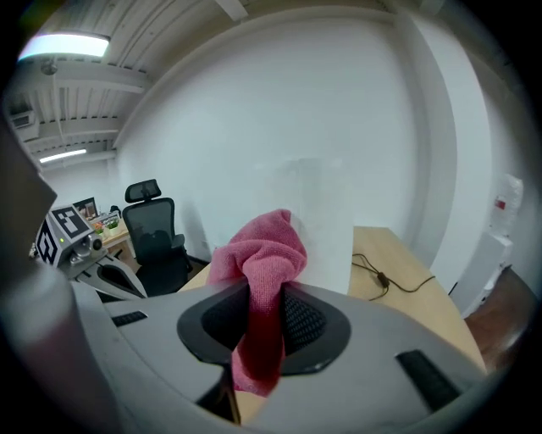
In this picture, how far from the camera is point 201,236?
Its depth is about 139.8 centimeters.

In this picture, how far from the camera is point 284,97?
Its depth is about 71.1 centimeters.

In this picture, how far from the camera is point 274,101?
Its depth is about 74.1 centimeters.

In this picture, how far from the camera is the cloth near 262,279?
Its depth is about 8.9 centimeters.

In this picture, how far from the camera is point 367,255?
Its depth is about 50.1 centimeters.

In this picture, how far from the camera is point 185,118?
Its depth is about 102.7 centimeters.

